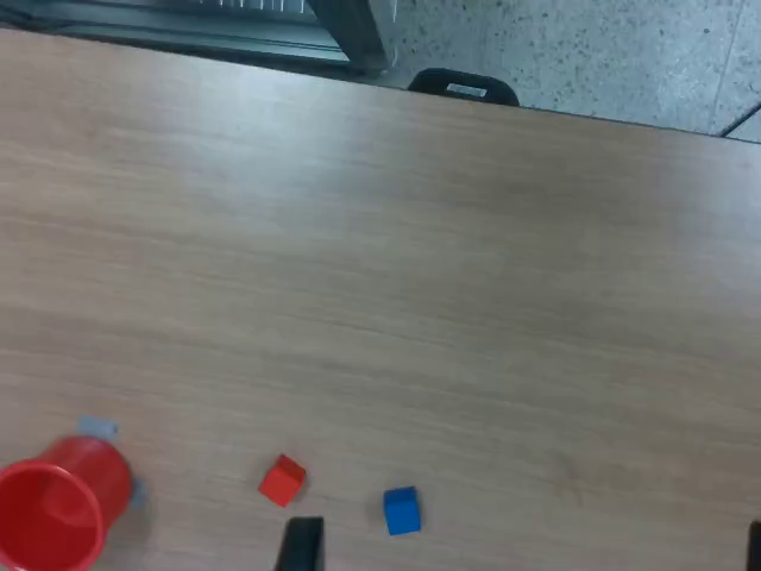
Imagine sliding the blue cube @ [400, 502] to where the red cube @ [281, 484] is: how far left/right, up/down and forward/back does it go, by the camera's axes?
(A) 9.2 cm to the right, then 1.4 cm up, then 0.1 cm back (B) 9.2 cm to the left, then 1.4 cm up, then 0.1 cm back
(B) 9.2 cm to the left, then 1.4 cm up, then 0.1 cm back
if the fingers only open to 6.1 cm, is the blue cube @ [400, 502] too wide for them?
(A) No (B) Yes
(A) No
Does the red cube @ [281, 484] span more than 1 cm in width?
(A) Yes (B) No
(A) Yes
